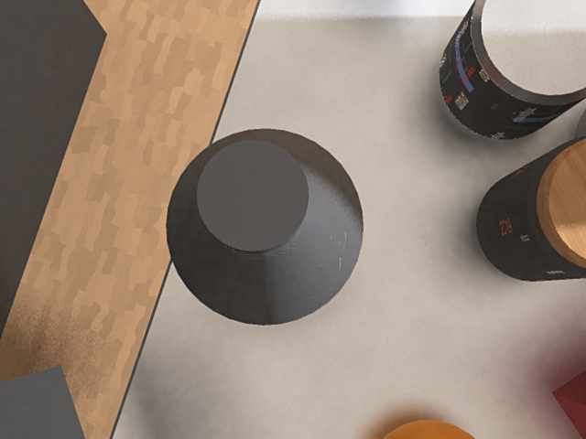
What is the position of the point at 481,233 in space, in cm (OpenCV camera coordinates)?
(10.4, 0.8, 54.6)

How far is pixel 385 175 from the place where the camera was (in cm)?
56.7

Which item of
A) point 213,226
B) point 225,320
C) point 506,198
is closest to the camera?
point 213,226

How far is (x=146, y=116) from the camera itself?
1.348 m

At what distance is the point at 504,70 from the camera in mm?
460

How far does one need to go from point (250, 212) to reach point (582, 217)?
0.671 ft

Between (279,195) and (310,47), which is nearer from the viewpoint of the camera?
(279,195)

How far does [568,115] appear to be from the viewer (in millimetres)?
569

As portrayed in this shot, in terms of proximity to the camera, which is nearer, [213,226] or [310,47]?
[213,226]

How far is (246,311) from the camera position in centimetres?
36.4

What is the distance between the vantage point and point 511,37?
18.15 inches

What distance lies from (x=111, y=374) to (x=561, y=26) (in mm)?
982

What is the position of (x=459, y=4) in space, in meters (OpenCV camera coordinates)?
(0.097, -0.126, 0.575)

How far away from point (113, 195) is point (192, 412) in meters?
0.818

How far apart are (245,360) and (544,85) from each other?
22.6cm

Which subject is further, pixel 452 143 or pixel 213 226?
pixel 452 143

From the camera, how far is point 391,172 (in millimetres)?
567

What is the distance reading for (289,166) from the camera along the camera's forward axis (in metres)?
0.264

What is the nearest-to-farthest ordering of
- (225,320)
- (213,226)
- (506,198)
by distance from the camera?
1. (213,226)
2. (506,198)
3. (225,320)

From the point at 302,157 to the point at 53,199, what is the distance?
1.038 metres

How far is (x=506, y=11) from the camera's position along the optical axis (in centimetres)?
46.2

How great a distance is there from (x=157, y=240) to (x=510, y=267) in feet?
2.834

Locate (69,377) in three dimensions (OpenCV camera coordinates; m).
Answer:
(-0.300, 0.212, 1.320)
